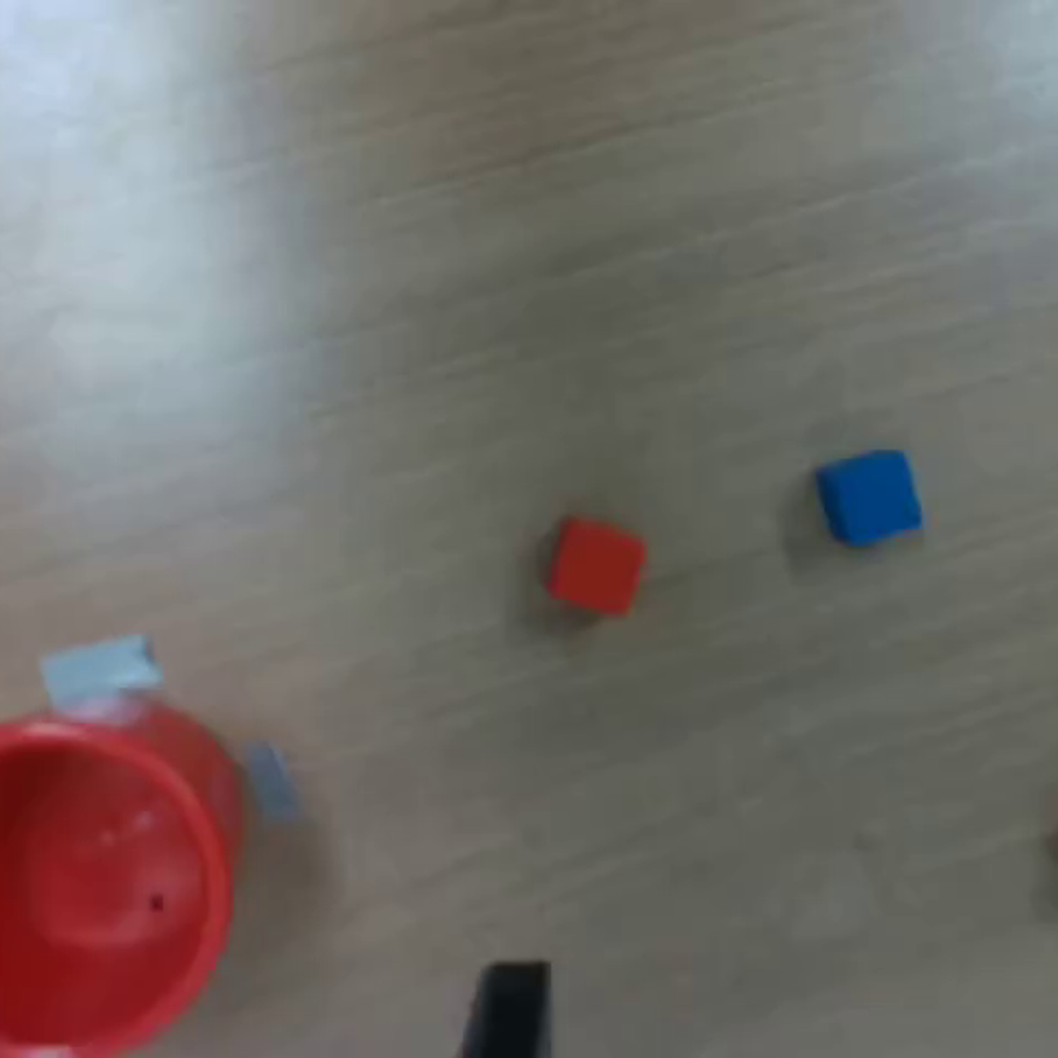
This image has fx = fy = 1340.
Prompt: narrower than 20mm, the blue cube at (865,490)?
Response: no

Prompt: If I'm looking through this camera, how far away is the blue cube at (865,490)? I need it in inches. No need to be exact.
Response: 17in

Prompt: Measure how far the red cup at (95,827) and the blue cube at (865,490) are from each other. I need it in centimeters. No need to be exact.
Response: 27cm

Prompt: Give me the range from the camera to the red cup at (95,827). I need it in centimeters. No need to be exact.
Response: 43cm

